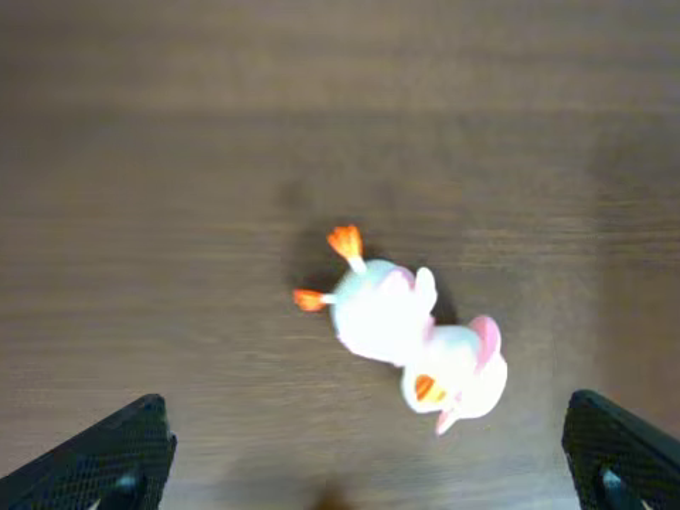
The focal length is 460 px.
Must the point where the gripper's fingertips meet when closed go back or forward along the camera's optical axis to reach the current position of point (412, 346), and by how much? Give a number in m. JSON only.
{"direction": "forward", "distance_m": 0.153}

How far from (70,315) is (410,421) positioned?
0.220 metres

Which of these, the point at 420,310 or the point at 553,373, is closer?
the point at 420,310

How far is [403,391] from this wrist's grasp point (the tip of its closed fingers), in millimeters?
203

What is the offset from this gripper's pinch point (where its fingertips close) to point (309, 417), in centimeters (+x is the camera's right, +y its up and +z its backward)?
(-2.4, -6.6, -19.1)

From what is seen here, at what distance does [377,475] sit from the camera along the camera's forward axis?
0.927 ft

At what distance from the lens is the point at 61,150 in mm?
304

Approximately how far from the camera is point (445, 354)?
23.7 cm

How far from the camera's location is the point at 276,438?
28.5 cm

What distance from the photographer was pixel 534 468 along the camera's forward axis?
283 millimetres

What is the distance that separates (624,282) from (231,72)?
29.8cm

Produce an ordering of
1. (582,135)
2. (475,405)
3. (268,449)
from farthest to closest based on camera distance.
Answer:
(582,135) → (268,449) → (475,405)

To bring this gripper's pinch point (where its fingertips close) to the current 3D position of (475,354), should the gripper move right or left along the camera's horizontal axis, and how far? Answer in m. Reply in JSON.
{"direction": "right", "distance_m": 0.065}

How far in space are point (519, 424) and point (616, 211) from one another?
0.158 meters

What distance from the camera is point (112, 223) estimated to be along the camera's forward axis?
0.980ft

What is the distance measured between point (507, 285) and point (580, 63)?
0.551ft

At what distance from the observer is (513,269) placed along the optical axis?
0.297 m

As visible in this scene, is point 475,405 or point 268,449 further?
point 268,449

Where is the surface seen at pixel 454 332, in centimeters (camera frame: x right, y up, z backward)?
(6.3, -4.2, -24.8)

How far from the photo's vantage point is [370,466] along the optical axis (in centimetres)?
28.3

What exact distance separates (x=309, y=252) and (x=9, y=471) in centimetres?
21.8

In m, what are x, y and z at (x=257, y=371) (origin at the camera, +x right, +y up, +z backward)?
(-0.051, -0.072, -0.289)

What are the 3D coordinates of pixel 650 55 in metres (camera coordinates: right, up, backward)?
(0.224, 0.144, -0.314)

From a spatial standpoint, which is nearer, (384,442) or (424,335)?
(424,335)

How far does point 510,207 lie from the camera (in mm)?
301

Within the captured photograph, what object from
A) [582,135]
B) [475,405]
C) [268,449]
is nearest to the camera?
[475,405]

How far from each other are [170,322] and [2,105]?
17.7 cm
